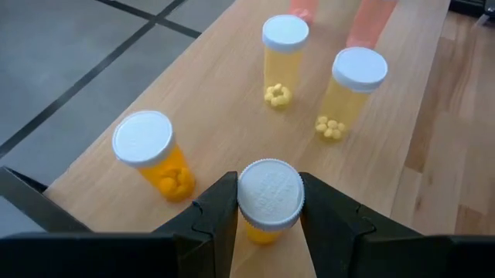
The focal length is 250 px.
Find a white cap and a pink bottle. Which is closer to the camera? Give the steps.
White cap: pixel (271, 189), depth: about 9.4 cm
Pink bottle: pixel (368, 12), depth: about 17.8 cm
Depths: 9.4 < 17.8
Closer to the camera: white cap
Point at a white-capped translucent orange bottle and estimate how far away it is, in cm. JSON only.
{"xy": [147, 150], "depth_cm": 10.4}
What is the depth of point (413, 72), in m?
0.203
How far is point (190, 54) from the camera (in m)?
0.217
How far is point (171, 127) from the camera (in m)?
0.109
